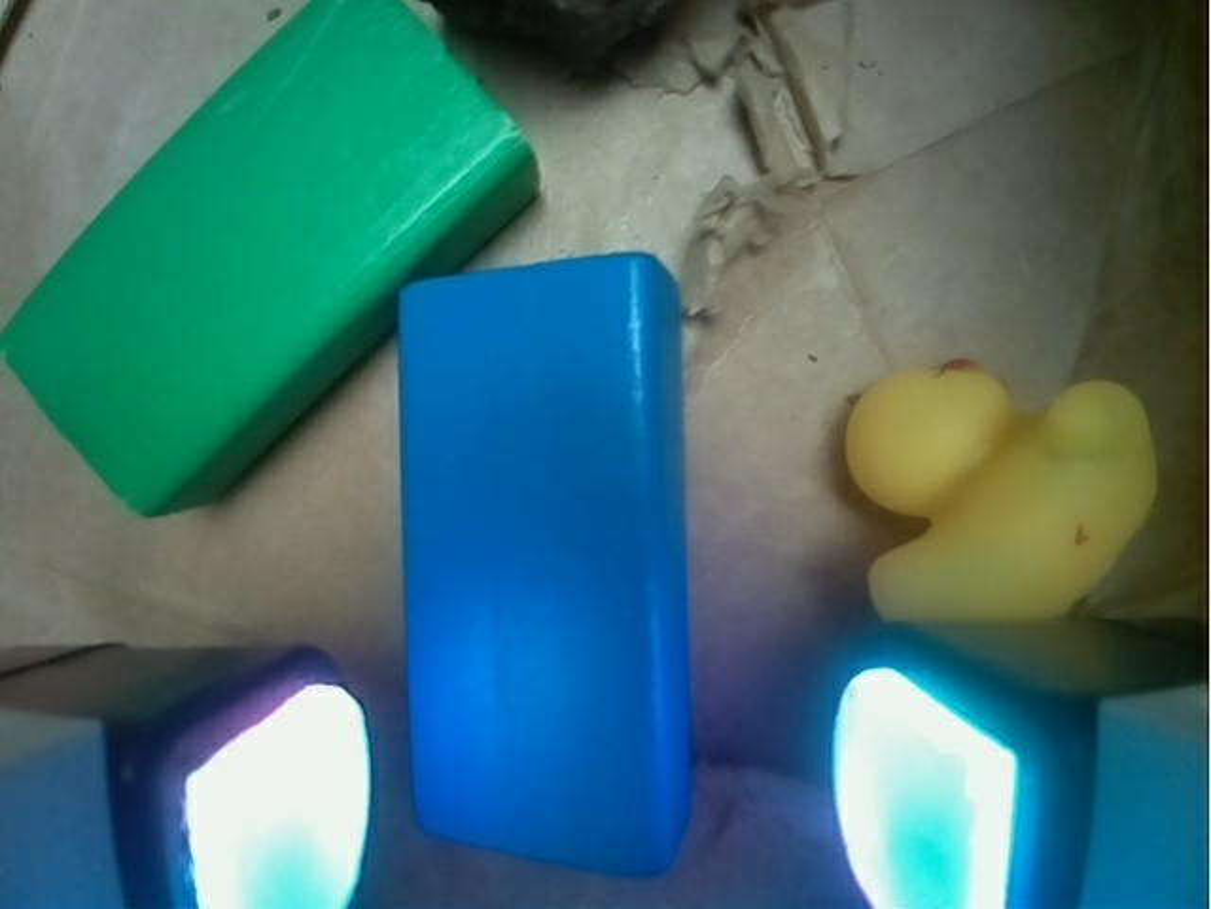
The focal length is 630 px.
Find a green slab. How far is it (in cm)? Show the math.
Position in the image: (351, 165)
Edges: (164, 146), (361, 355)
Size in the image = √((361 - 164)² + (355 - 146)²) = 287 px
True size ≈ 3.0 cm
Distance = focal length · true size / size in the image = 630 · 3.0 / 287 = 6.6 cm
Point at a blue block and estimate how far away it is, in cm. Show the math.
Position in the image: (540, 370)
Edges: (537, 266), (553, 861)
Size in the image = √((553 - 537)² + (861 - 266)²) = 595 px
True size ≈ 6.0 cm
Distance = focal length · true size / size in the image = 630 · 6.0 / 595 = 6.4 cm
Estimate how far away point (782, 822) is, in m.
0.081
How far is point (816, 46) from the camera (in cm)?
7.0
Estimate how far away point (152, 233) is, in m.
0.064
